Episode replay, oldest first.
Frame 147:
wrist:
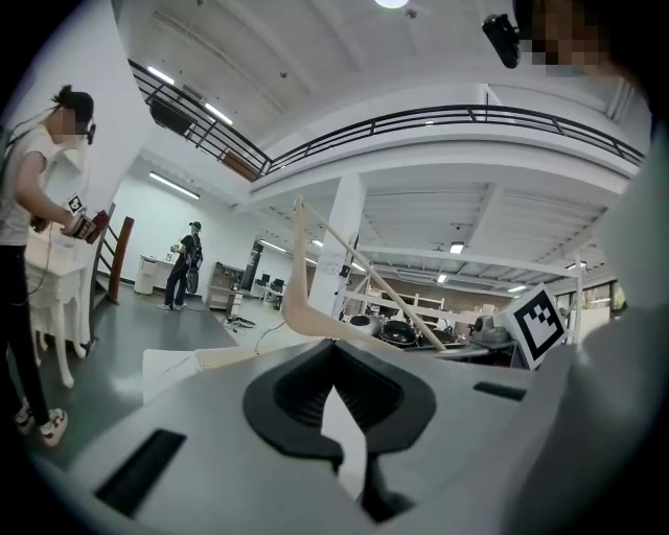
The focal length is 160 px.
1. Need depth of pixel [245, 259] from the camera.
4.43 m
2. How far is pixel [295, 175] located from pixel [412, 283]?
5.35 m
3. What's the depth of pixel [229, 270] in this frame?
3.97 m
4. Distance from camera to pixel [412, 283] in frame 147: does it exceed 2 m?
yes
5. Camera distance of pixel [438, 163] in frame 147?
1.10 m
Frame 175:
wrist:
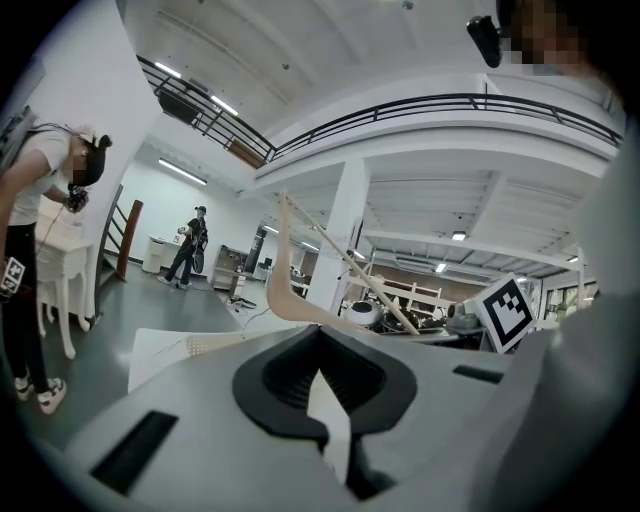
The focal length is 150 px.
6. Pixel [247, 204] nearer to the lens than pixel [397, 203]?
no
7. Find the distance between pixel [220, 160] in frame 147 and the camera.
2.51 m
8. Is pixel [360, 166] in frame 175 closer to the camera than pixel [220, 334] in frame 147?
yes
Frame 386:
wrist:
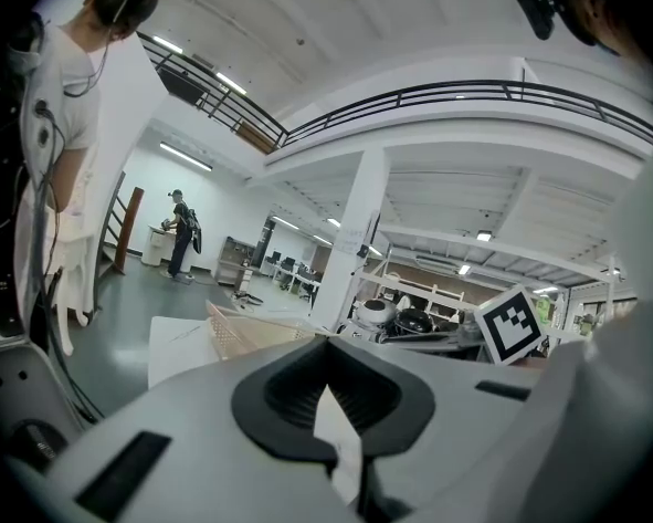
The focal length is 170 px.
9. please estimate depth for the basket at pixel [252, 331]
0.49 m
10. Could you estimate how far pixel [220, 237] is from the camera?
3.84 m
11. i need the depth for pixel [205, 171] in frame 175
2.85 m
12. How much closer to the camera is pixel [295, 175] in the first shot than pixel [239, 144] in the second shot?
0.51 m
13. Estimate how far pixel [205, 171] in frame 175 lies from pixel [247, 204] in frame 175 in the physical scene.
1.56 m
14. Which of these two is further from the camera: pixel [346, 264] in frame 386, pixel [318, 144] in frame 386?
pixel [318, 144] in frame 386
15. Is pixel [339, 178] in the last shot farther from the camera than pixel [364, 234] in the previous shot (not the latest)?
yes
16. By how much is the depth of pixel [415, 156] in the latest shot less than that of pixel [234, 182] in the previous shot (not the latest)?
1.45 m
